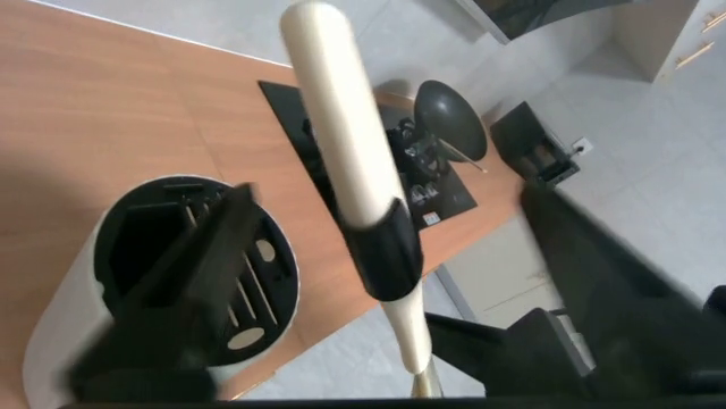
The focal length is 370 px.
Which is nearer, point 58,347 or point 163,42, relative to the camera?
point 58,347

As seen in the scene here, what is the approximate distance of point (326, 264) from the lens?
0.63 metres

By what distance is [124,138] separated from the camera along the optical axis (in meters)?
0.49

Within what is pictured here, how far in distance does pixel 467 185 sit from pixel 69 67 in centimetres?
110.6

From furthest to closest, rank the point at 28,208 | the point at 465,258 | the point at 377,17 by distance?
the point at 465,258 → the point at 377,17 → the point at 28,208

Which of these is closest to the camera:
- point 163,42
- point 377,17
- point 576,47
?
point 163,42

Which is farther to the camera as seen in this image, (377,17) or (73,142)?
(377,17)

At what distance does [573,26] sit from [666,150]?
77.7cm

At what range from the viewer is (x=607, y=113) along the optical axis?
179.1 centimetres

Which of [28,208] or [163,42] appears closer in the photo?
[28,208]

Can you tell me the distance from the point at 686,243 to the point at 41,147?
2281 millimetres

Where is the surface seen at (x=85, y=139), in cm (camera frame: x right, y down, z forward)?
(-33.7, -8.4, 44.9)

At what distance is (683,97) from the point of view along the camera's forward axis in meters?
1.64

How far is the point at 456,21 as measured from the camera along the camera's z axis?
107.0 centimetres

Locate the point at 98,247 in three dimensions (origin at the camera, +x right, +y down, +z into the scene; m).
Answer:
(-0.146, 0.022, 0.205)

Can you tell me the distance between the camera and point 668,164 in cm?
169.8

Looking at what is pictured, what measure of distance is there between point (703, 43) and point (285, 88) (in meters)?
1.62

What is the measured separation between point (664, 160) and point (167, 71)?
204.6 cm

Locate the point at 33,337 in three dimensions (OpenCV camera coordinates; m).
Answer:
(-0.258, 0.102, 0.289)

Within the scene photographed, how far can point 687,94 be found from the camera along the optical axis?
163.1 centimetres

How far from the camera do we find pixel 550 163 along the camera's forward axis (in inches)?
69.65

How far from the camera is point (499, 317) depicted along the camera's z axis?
216.8cm

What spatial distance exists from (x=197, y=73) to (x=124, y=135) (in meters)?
0.24
